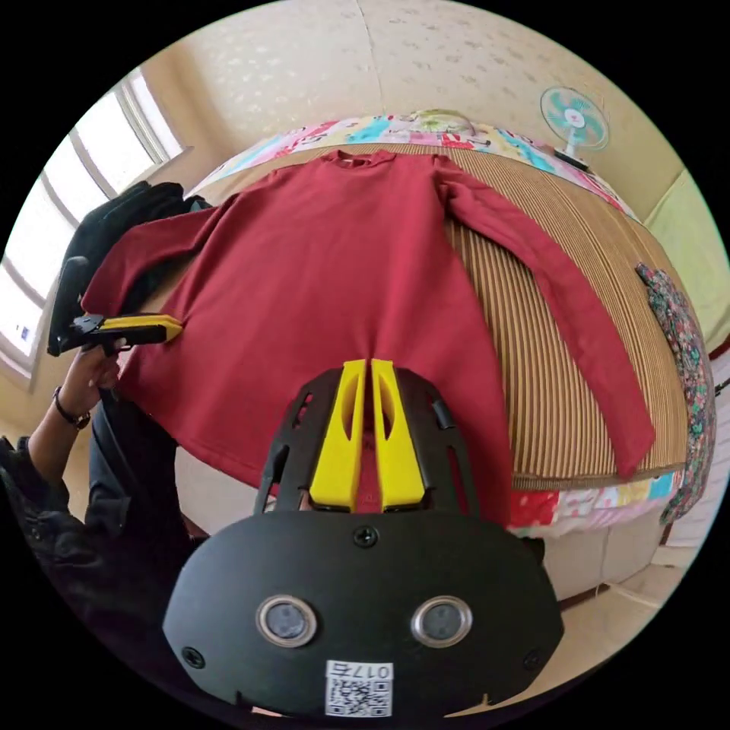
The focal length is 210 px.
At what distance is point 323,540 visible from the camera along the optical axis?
42mm

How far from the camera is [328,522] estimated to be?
46mm

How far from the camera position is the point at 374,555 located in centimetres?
4.0

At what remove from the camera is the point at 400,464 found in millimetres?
68

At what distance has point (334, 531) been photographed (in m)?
0.045

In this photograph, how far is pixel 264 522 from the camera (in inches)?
1.77

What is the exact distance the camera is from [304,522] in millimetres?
46
